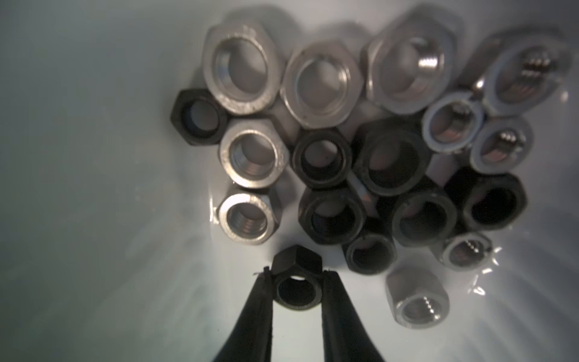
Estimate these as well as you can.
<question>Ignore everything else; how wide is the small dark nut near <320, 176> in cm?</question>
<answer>2.2 cm.</answer>
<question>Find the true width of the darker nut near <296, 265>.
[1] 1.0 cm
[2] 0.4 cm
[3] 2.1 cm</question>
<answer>[3]</answer>
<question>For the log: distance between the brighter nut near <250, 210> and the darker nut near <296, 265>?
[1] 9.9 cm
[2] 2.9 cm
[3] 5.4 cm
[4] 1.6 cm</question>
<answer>[2]</answer>
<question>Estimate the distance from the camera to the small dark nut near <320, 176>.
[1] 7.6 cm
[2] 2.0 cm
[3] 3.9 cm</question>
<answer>[1]</answer>
